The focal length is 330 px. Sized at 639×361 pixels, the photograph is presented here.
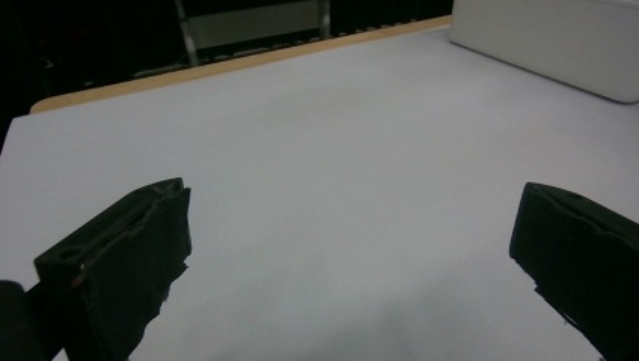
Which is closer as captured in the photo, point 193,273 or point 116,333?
point 116,333

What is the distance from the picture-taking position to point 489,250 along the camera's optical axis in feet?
0.70

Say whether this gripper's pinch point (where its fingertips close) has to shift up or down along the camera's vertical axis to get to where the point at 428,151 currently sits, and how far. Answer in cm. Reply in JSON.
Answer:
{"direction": "up", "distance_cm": 3.5}

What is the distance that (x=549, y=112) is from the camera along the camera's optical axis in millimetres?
343

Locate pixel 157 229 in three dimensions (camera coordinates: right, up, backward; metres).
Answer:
(-0.037, -0.011, -0.074)

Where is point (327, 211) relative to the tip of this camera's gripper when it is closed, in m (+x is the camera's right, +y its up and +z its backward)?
(-0.004, -0.015, -0.127)

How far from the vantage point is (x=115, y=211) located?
71mm

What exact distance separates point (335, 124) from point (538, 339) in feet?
0.77

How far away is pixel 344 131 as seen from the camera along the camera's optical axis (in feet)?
1.05

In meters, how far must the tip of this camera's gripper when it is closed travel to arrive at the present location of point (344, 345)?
0.10

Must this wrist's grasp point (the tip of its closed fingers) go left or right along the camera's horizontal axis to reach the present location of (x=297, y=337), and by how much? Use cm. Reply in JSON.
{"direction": "left", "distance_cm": 2.1}

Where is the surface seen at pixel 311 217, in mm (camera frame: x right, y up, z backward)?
(-6, -26, -236)

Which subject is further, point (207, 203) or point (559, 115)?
point (559, 115)

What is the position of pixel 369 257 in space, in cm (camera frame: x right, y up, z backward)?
(3.2, -4.9, -21.0)

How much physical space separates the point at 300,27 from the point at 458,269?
1.88 m

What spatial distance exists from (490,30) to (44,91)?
4.870 ft

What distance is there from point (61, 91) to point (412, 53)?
149.1 centimetres

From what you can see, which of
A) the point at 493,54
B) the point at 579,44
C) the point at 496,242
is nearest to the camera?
the point at 496,242

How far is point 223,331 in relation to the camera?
17.5 cm

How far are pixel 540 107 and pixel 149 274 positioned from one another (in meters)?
0.40

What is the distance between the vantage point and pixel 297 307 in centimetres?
18.5

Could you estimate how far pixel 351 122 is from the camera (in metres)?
0.33

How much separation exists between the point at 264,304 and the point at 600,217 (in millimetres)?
161

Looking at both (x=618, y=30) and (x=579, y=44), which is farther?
(x=579, y=44)

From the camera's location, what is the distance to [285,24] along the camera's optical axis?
177.8cm

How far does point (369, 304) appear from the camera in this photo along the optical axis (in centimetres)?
18.6

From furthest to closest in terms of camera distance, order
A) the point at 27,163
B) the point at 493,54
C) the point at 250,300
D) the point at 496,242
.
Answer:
the point at 493,54, the point at 27,163, the point at 496,242, the point at 250,300
